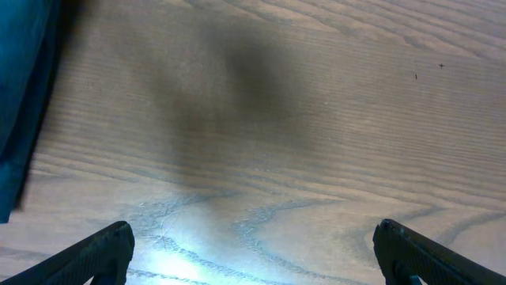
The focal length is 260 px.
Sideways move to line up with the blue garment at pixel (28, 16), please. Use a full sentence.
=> The off-center distance of the blue garment at pixel (28, 16) from the gripper centerline is 15.5 cm left.
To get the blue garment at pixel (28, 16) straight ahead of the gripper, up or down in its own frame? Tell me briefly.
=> You'd move up.
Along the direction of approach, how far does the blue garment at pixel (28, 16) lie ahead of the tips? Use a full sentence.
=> Projected onto the approach axis, the distance from the fingertips to the blue garment at pixel (28, 16) comes to 12.5 cm.
